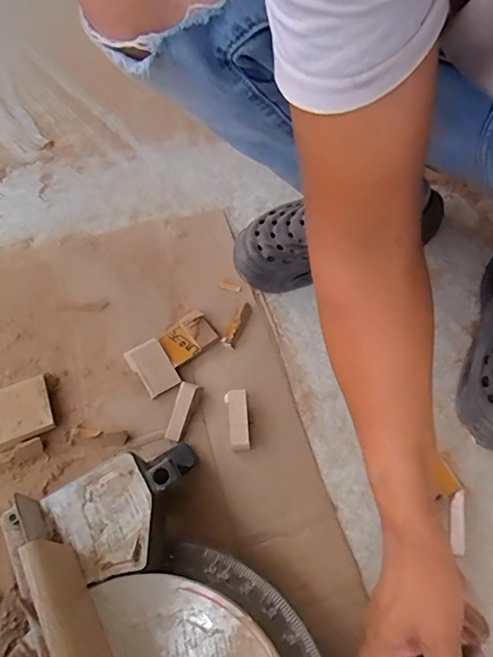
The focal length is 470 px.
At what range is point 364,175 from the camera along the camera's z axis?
0.970ft

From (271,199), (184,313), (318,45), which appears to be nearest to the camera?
(318,45)

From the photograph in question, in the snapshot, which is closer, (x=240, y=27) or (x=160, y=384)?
(x=240, y=27)

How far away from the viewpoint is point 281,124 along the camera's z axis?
1.269 ft

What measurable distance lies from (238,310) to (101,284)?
0.19 m

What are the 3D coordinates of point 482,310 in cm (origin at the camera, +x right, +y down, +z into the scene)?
(30.1, -2.3, 60.1)

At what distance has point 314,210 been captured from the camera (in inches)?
13.09

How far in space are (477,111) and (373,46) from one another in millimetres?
226

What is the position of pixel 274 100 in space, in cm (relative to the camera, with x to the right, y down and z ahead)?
(2.2, -17.6, 36.2)

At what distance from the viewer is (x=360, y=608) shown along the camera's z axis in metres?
0.45

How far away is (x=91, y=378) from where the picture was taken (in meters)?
0.58

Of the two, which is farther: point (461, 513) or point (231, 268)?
point (231, 268)

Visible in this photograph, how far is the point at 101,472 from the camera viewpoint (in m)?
0.45

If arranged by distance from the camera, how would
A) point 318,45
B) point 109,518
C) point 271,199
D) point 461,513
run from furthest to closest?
point 271,199, point 461,513, point 109,518, point 318,45

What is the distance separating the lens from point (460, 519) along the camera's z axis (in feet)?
1.59

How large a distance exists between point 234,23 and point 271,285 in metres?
0.36

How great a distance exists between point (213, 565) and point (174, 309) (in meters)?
0.32

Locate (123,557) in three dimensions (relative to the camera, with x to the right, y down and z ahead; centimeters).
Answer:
(-10.7, 19.8, 40.8)

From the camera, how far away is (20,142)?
0.79m

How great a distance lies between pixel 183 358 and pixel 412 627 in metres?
0.36

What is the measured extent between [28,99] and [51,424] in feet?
1.98

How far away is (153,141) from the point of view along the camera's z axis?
790mm
